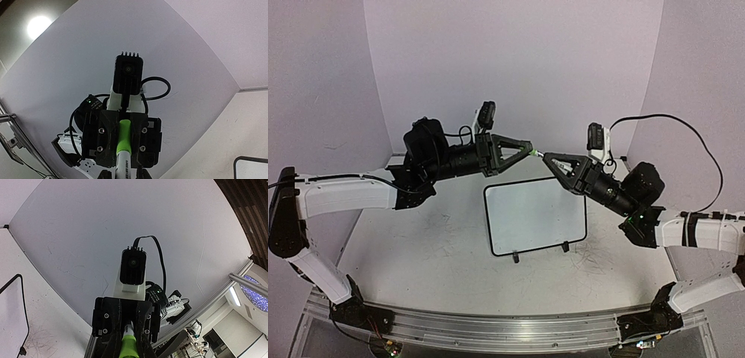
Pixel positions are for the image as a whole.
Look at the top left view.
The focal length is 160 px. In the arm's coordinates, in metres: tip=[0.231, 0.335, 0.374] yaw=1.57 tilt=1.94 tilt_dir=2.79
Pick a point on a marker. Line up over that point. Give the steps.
Marker: pixel (122, 171)
Where the gripper would land: (126, 176)
Error right in the picture ≈ 0.002 m
Error up in the picture ≈ -0.005 m, after correcting for the viewing angle (in raw pixels, the point is above the landing spot)
Picture right, in the arm's axes = (cos(yaw), sin(yaw)) = (cos(1.57), sin(1.57)) = (0.001, 1.000)
Picture up, in the arm's axes = (-sin(yaw), cos(yaw)) = (-1.000, 0.001)
Move = error right × picture right + error up × picture up = 0.002 × (0.001, 1.000) + (-0.005) × (-1.000, 0.001) = (0.005, 0.002) m
Target = tip + move = (0.231, 0.335) + (0.005, 0.002) = (0.236, 0.337) m
Distance to move = √(0.005² + 0.002²) = 0.005 m
Lined up already (within 0.02 m)? 0.005 < 0.02, so yes
